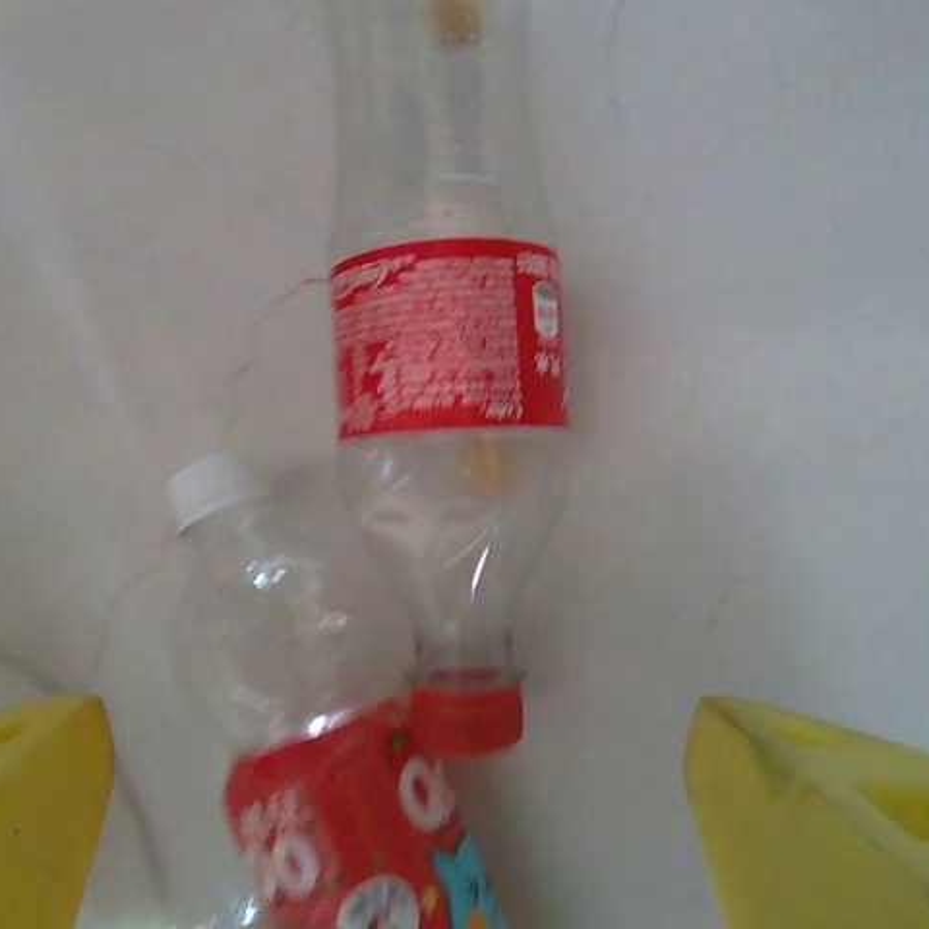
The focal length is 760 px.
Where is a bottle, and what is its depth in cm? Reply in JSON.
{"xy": [446, 269], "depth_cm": 18.0}
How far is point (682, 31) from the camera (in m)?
0.22
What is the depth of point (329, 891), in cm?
18.7
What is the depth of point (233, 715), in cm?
21.5
